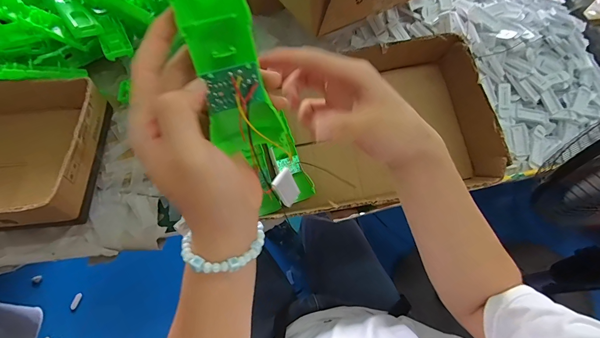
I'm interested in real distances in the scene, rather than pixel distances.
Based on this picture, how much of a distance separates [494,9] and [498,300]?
45.8cm

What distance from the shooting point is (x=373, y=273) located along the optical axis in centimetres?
63.2

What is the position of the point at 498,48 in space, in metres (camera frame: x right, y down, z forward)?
(0.327, -0.198, 0.509)

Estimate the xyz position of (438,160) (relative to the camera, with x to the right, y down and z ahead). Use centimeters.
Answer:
(12.2, -0.7, 27.3)

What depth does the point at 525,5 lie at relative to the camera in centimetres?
53.8

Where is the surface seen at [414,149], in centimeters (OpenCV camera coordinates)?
(9.5, -1.7, 25.7)

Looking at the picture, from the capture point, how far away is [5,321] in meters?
0.776

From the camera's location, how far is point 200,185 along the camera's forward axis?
177 millimetres

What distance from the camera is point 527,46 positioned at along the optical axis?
0.505 metres

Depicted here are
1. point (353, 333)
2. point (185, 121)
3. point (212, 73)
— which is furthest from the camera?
point (353, 333)

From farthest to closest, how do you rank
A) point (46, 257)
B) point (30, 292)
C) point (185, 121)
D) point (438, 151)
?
1. point (30, 292)
2. point (46, 257)
3. point (438, 151)
4. point (185, 121)

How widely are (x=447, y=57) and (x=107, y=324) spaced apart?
1328 mm

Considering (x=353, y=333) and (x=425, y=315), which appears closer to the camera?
(x=353, y=333)

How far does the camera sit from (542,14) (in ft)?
1.737

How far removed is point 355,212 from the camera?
1.430ft

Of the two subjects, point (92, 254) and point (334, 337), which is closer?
point (334, 337)

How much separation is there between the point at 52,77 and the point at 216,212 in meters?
0.478

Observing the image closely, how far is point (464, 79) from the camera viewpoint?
0.459 meters

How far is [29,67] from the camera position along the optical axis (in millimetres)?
477

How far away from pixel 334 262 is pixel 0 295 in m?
1.142

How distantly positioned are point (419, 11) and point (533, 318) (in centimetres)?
47.8

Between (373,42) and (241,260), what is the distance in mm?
460

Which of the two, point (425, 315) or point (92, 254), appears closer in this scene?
point (92, 254)
